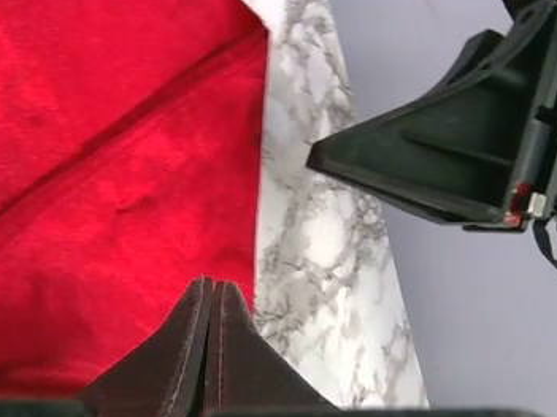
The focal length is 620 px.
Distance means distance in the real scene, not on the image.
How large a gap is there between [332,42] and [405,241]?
20.9 centimetres

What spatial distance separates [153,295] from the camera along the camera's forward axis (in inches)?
9.78

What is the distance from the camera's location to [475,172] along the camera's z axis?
10.83 inches

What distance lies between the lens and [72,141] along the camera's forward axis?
8.63 inches

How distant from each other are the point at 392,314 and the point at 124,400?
0.52 metres

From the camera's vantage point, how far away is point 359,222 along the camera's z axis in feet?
1.71

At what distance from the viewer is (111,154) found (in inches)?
9.42

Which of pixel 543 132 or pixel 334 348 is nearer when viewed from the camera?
pixel 543 132

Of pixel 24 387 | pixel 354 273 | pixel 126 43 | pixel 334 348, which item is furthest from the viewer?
pixel 354 273

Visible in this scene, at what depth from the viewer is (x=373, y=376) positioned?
501 millimetres

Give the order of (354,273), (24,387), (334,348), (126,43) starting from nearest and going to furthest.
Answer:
(24,387)
(126,43)
(334,348)
(354,273)

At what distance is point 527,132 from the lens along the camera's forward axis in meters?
0.27

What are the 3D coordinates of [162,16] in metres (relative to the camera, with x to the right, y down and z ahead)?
(-0.054, -0.089, 0.287)

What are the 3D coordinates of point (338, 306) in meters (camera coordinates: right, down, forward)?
(0.043, 0.070, 0.448)

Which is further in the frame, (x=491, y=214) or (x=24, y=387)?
(x=491, y=214)

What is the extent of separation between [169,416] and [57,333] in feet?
0.43

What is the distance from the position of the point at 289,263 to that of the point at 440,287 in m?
0.28

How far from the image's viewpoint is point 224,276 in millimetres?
303

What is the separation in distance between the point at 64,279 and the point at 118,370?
0.397ft

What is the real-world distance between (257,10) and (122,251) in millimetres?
215

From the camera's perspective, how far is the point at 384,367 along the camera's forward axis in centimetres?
53.1

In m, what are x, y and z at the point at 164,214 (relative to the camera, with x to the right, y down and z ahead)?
(-0.049, 0.003, 0.265)

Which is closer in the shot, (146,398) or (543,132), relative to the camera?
(146,398)
